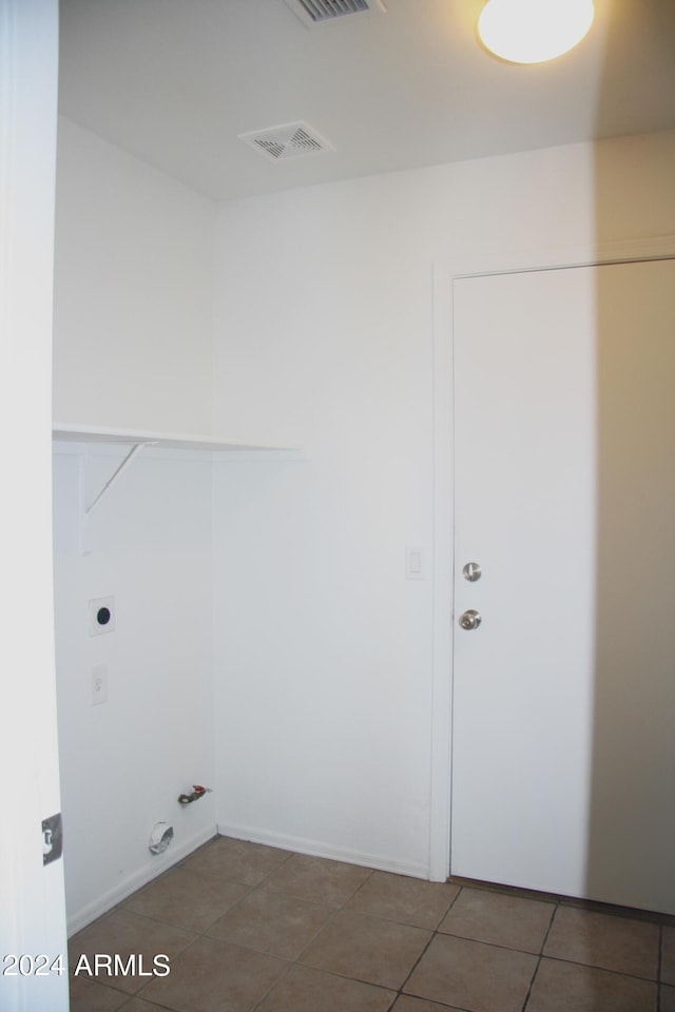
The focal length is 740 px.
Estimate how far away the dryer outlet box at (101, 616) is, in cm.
245.9
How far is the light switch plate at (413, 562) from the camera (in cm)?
270.5
